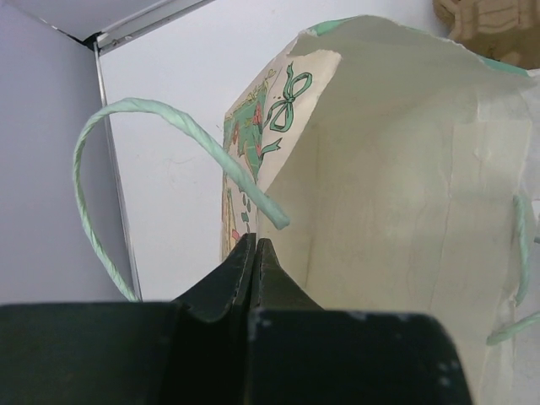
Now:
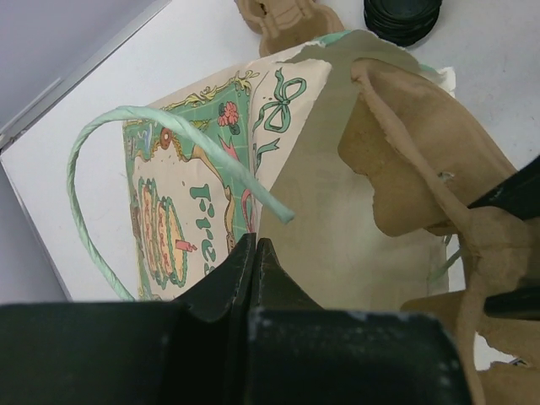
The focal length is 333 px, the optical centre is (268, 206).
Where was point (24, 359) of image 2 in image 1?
on the gripper
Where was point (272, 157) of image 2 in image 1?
moved
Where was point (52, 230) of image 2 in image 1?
[130, 155]
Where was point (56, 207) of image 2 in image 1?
[140, 134]
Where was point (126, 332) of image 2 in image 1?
on the gripper
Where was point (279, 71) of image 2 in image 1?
moved
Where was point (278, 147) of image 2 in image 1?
moved
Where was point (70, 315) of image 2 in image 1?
on the gripper
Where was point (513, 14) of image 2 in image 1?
out of view
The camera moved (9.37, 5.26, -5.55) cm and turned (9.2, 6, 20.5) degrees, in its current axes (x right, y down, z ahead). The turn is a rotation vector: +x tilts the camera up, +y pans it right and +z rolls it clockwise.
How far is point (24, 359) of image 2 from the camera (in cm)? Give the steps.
Same point in image 1: it moves with the camera, so can't triangulate
Depth ≈ 3.1 cm
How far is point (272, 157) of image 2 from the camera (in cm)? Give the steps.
Same point in image 1: it moved, so can't triangulate
Depth ≈ 14.3 cm
